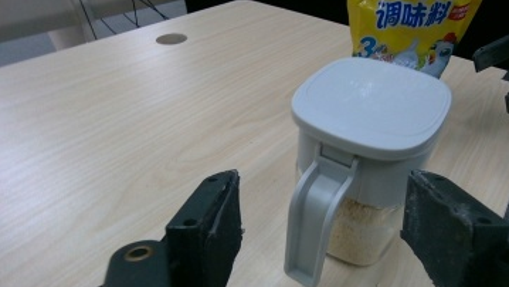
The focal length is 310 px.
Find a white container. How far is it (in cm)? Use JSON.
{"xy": [370, 105], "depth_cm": 15.4}
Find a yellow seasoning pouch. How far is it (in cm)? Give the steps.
Position in the image: (409, 30)
Edge pixels: (352, 38), (460, 38)
Size in pixels = 460 - 352 = 108 px
Real size: about 10.2 cm
Distance = focal length * real size / size in pixels = 310 * 10.2 / 108 = 29.3 cm
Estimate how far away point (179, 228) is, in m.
0.068
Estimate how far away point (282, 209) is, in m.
0.249
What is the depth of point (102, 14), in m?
1.449
